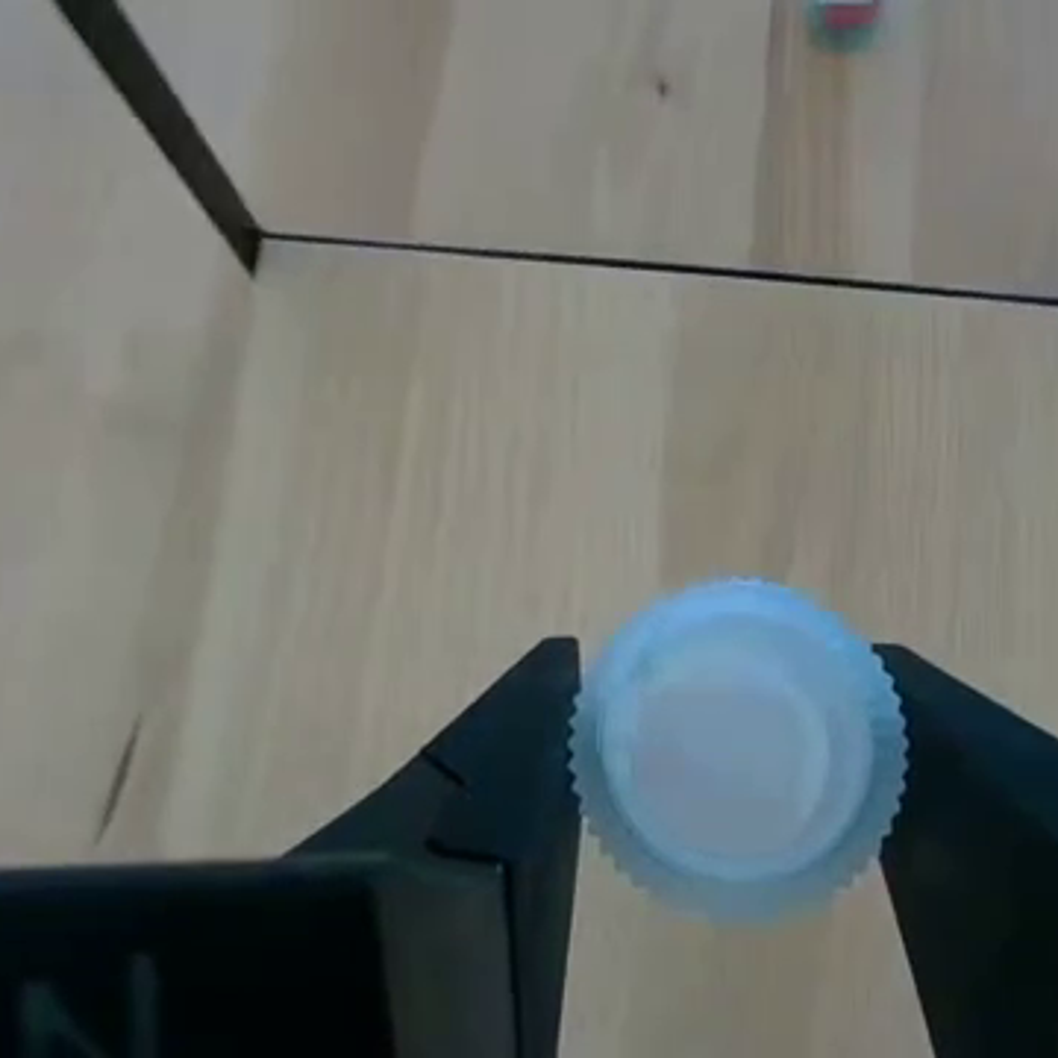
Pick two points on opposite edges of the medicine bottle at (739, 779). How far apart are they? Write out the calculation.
Real size: about 3.2 cm
Edge pixels: (739, 580), (739, 918)
Apparent size = 918 - 580 = 338 px
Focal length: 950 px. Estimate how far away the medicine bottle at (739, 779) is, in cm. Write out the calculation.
Distance = focal length * real size / apparent size = 950 * 3.2 / 338 = 9.0 cm
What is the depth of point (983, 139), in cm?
28.5
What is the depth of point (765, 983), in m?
0.182
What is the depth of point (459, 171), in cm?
27.0
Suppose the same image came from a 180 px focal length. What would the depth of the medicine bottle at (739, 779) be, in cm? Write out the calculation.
Distance = focal length * real size / apparent size = 180 * 3.2 / 338 = 1.7 cm
